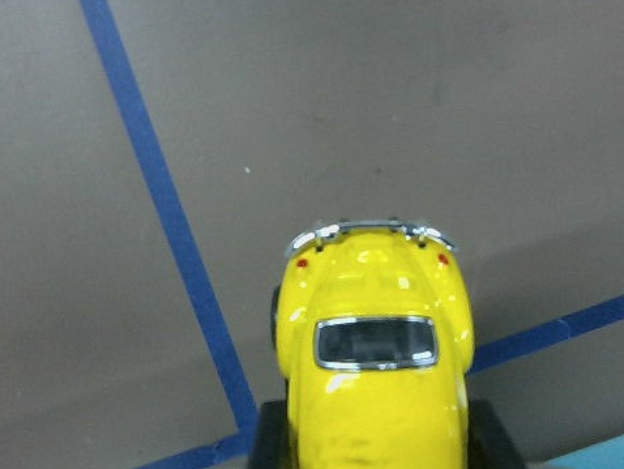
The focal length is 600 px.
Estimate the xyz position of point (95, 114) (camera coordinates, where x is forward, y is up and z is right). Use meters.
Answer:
(0.237, 0.047, -0.084)

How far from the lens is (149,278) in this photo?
0.804 ft

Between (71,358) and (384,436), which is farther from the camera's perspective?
(71,358)

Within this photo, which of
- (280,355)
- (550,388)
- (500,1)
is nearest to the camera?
(280,355)

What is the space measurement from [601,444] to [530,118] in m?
0.138

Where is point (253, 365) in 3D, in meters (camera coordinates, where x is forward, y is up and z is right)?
(0.249, -0.053, -0.024)

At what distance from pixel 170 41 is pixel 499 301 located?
16.7 centimetres

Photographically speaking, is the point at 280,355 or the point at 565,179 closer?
the point at 280,355

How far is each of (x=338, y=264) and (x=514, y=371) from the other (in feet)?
0.437

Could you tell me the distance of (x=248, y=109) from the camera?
236mm

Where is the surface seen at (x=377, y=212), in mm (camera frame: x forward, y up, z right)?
(241, 9, 26)

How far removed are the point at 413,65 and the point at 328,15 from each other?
0.038m

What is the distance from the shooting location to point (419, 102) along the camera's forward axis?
0.235 metres

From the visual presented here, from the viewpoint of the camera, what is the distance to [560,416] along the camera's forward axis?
25.1cm

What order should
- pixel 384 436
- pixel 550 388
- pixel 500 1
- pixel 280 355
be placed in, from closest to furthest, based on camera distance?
pixel 384 436 → pixel 280 355 → pixel 500 1 → pixel 550 388

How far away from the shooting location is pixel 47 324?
248mm

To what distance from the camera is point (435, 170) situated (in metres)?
0.238

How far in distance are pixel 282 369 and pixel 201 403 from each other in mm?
109

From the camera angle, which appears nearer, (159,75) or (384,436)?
(384,436)

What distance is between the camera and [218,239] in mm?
243

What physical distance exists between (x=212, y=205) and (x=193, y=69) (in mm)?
53

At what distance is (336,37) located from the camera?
9.13 inches

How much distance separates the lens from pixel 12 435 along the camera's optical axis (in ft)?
0.833
